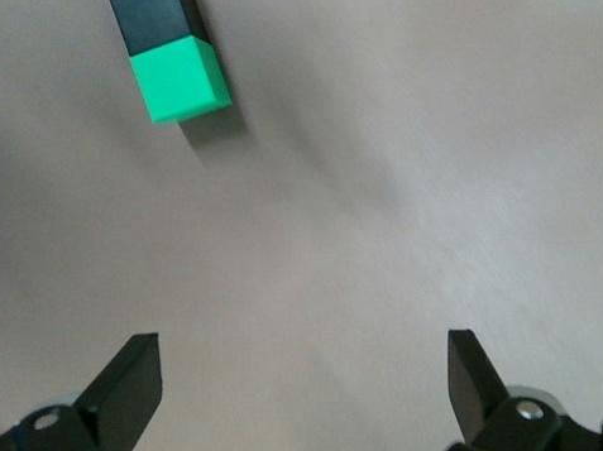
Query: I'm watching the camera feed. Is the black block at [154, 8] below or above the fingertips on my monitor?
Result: Above
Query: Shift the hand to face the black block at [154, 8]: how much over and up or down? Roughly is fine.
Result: Left: 77 millimetres, up: 125 millimetres
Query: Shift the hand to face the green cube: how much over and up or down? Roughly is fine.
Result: Left: 65 millimetres, up: 91 millimetres
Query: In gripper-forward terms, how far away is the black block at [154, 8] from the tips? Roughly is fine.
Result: 89 millimetres
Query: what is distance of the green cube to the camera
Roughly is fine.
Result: 239 millimetres
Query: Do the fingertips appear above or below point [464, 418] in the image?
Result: Above
